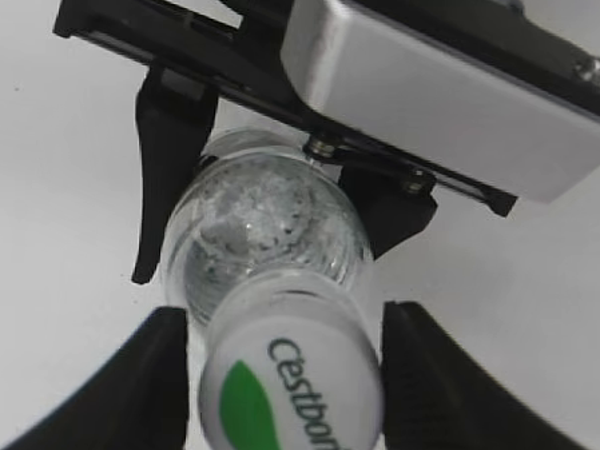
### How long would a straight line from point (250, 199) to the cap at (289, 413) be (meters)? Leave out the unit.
0.073

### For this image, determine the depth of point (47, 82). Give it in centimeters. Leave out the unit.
27.3

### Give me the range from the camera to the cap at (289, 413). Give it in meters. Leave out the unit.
0.107

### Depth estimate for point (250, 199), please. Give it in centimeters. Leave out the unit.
16.9

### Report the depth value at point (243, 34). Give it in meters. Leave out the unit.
0.186

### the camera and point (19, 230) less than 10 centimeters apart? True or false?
False.

